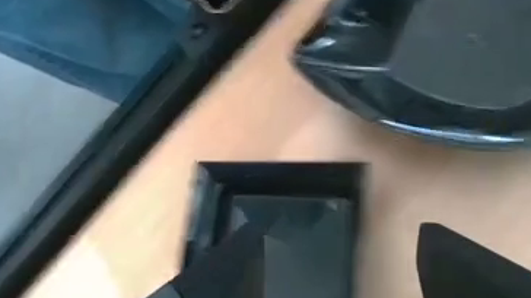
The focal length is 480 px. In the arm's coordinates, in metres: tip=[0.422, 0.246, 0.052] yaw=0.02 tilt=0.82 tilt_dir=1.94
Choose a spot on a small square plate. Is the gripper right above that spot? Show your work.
Small square plate: at (289, 259)
Spot straight below the gripper: (372, 283)
Error right in the picture: about -0.027 m
Error up in the picture: about 0.009 m
Picture right, in the arm's axes = (cos(yaw), sin(yaw)) = (cos(0.02), sin(0.02)) = (1.000, 0.020)
Picture up, in the arm's axes = (-sin(yaw), cos(yaw)) = (-0.020, 1.000)
Move = error right * picture right + error up * picture up = -0.027 * (1.000, 0.020) + 0.009 * (-0.020, 1.000) = (-0.027, 0.008) m
New position = tip + move = (0.422, 0.246) + (-0.027, 0.008) = (0.395, 0.254) m
Length of the move = sqrt((-0.027)^2 + 0.008^2) = 0.028 m
Lined up (within 0.02 m)? 0.028 >= 0.02, so no
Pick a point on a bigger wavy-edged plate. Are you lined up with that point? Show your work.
Bigger wavy-edged plate: at (509, 32)
Spot straight below the gripper: (372, 283)
Error right in the picture: about 0.049 m
Error up in the picture: about 0.069 m
Picture right, in the arm's axes = (cos(yaw), sin(yaw)) = (cos(0.02), sin(0.02)) = (1.000, 0.020)
Picture up, in the arm's axes = (-sin(yaw), cos(yaw)) = (-0.020, 1.000)
Move = error right * picture right + error up * picture up = 0.049 * (1.000, 0.020) + 0.069 * (-0.020, 1.000) = (0.048, 0.070) m
New position = tip + move = (0.422, 0.246) + (0.048, 0.070) = (0.470, 0.316) m
Length of the move = sqrt(0.048^2 + 0.070^2) = 0.085 m
Lined up (within 0.02 m)? 0.085 >= 0.02, so no
